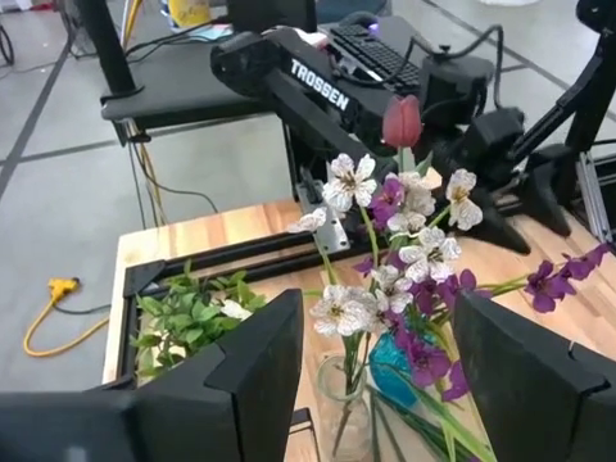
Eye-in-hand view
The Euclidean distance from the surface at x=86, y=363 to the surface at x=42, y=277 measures 0.6 metres.
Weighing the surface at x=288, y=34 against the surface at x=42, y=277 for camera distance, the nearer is the surface at x=288, y=34.
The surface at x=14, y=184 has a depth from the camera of 2.6 metres.
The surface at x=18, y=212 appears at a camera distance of 2.4 metres.
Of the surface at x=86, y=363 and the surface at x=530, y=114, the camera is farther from the surface at x=530, y=114.
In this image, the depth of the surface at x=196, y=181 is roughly 2.4 metres.
